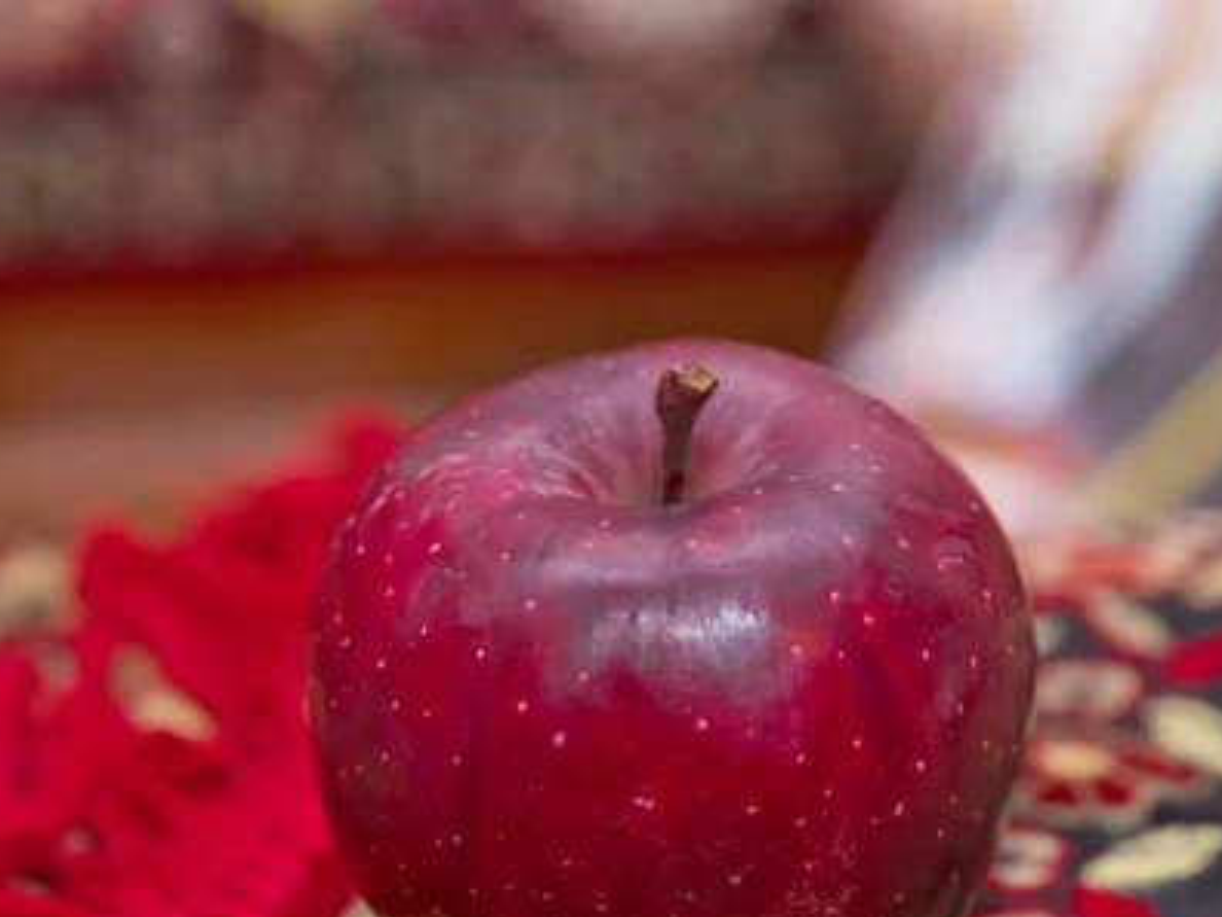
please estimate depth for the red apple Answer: 31.2 cm, roughly.
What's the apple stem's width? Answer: Just about 0.4 cm.
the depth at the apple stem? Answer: Looks like 33.0 cm.
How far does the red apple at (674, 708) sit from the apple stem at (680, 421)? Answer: Just about 3.6 cm.
